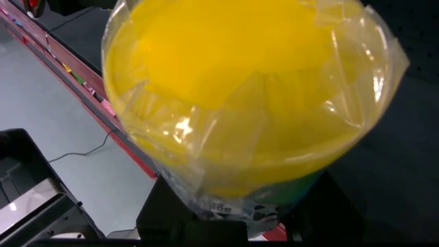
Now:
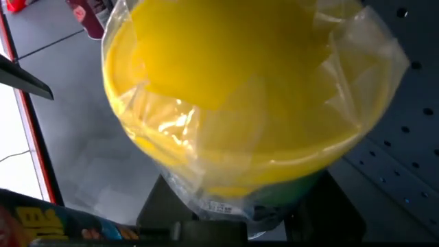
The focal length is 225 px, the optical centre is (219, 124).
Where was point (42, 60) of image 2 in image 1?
[73, 27]
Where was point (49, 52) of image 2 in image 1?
[76, 22]
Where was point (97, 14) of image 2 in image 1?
out of view
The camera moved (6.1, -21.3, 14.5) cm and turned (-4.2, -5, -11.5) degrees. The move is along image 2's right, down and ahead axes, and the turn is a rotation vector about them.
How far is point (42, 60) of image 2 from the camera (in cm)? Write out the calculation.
In image 1: (73, 27)
Lens distortion: small
Corrected for the turn = (73, 27) rotated by (4.2, 5, 11.5) degrees = (118, -13)
Parallax in x = 118 - 42 = 76 px
Pixels from centre = 118 - 219 = -101 px
Depth = (focal length * move right - pixels from centre * move ahead) / parallax = (225 * 6.1 - (-101) * 14.5) / 76 = (1372.5 - (-1464.5)) / 76 = 2837 / 76 = 37.3 cm
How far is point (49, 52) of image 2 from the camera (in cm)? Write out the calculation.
In image 1: (76, 22)
Lens distortion: small
Corrected for the turn = (76, 22) rotated by (4.2, 5, 11.5) degrees = (121, -18)
Parallax in x = 121 - 49 = 72 px
Pixels from centre = 121 - 219 = -98 px
Depth = (focal length * move right - pixels from centre * move ahead) / parallax = (225 * 6.1 - (-98) * 14.5) / 72 = (1372.5 - (-1421)) / 72 = 2793.5 / 72 = 38.8 cm
